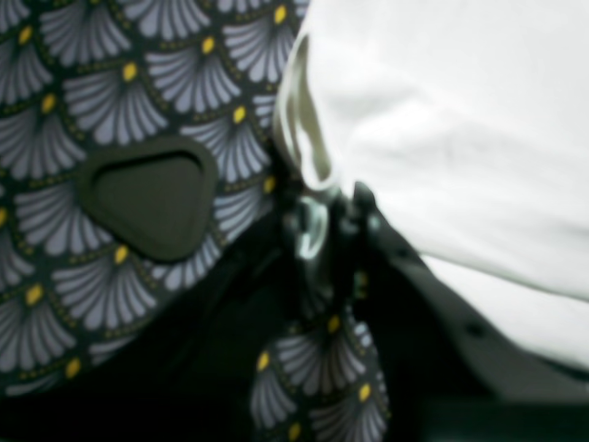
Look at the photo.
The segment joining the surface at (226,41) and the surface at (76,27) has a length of 50 millimetres.
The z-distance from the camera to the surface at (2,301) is 116 millimetres.
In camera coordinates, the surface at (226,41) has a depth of 122 millimetres.
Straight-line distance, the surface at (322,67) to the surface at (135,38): 66 millimetres.
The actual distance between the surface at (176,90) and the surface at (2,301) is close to 91 millimetres.
